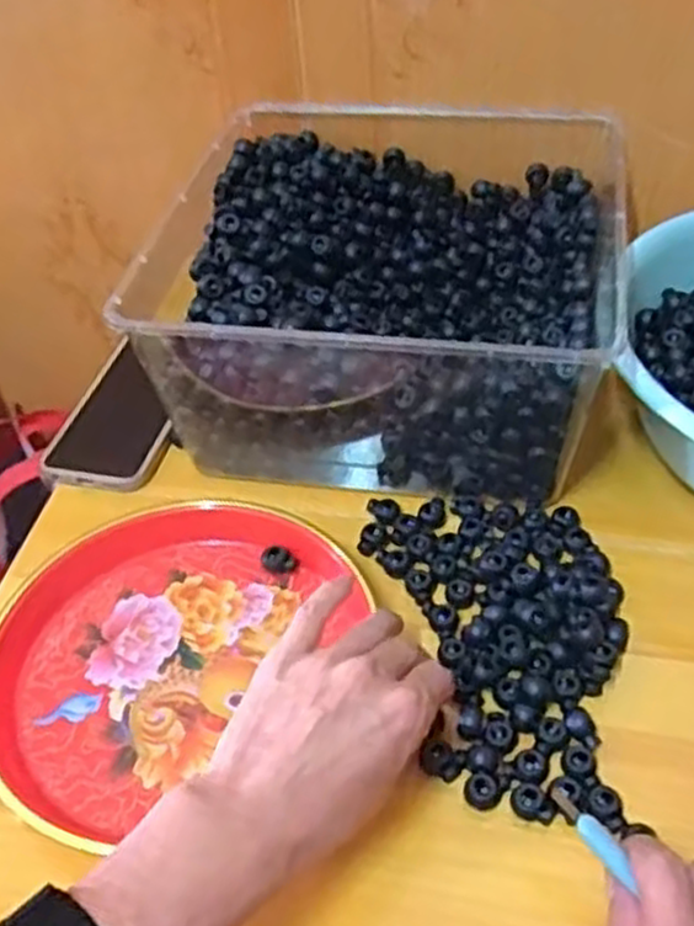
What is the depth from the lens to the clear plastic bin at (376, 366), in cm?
66.1
